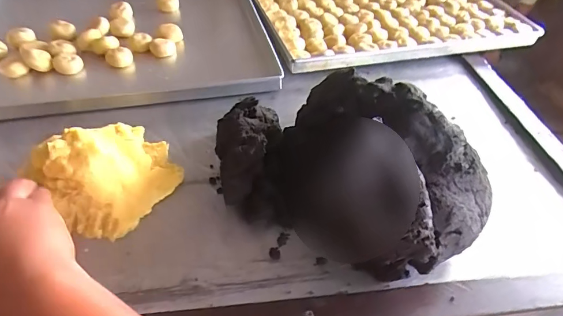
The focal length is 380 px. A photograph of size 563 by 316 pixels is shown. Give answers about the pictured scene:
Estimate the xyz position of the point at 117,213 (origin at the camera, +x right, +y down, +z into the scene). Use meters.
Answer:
(-0.174, 0.059, 0.403)

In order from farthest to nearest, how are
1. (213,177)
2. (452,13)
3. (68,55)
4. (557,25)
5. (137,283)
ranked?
(557,25), (452,13), (68,55), (213,177), (137,283)

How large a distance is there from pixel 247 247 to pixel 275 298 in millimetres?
65

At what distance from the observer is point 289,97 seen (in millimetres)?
613

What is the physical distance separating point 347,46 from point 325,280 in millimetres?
413

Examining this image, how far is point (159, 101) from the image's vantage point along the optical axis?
54.8 centimetres

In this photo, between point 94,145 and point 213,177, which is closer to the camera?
point 94,145

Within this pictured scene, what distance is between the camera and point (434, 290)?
0.381m

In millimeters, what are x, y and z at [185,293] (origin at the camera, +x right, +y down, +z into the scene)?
(-93, 131, 370)

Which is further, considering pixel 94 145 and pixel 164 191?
pixel 164 191

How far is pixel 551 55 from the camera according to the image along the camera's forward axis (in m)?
1.826

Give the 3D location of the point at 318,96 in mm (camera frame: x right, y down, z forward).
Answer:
(46, -76, 467)

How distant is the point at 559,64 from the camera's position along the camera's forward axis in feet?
6.062

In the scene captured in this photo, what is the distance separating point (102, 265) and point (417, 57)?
23.02 inches

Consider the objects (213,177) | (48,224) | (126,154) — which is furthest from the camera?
(213,177)

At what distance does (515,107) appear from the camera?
0.594 m

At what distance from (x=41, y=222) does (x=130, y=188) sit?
0.103 meters

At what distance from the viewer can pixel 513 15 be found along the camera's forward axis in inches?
29.41

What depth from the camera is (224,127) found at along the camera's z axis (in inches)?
17.66

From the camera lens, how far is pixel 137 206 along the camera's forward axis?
415 mm

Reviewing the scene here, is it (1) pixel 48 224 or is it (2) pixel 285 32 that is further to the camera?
(2) pixel 285 32

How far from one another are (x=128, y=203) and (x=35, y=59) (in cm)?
30.4

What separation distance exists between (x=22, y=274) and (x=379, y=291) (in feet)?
1.017
